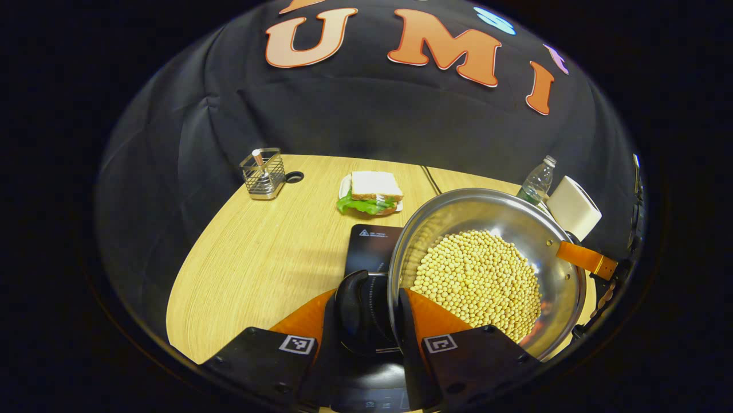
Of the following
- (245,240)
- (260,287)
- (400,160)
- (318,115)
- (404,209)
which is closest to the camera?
(260,287)

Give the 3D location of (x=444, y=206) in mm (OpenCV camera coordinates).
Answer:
(88, -1, 194)

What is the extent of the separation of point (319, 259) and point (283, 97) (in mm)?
557

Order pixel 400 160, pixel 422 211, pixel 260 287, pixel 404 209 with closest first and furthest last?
pixel 422 211
pixel 260 287
pixel 404 209
pixel 400 160

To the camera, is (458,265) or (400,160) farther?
(400,160)

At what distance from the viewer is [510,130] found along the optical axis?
1.348 ft

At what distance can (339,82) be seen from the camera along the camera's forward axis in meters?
0.401

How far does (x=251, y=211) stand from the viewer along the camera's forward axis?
0.353 m

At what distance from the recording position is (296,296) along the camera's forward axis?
0.225 metres

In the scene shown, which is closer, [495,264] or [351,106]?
[495,264]

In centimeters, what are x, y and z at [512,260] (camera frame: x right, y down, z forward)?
(19.9, 8.1, 17.9)

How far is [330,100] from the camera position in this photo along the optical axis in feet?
1.480

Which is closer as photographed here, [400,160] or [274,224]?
[274,224]

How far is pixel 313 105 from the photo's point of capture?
1.536 feet

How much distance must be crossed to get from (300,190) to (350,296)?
36.7 centimetres

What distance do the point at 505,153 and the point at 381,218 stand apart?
544 millimetres

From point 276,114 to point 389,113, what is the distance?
1.241 ft

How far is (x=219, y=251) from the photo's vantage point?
25.7 centimetres

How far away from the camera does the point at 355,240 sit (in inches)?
10.78

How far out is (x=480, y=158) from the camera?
0.537 meters

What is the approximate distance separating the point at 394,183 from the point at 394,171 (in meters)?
0.142

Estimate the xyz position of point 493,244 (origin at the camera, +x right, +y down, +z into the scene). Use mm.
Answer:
(176, 58, 203)

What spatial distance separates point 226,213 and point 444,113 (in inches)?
25.52
